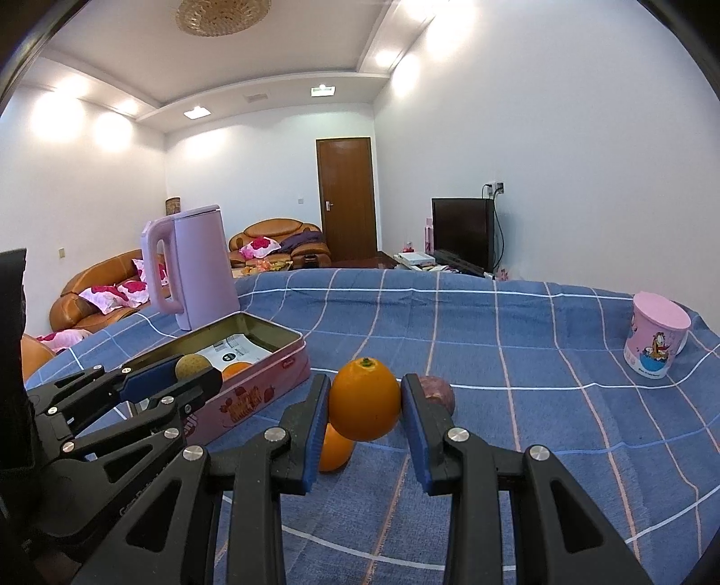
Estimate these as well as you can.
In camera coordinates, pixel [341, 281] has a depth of 1.5 ft.
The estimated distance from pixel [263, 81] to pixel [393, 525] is 13.3 ft.
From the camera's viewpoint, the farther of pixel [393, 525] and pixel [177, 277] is pixel [177, 277].
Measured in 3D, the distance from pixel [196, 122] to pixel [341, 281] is 16.1 ft.
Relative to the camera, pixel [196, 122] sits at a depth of 10.4 ft.
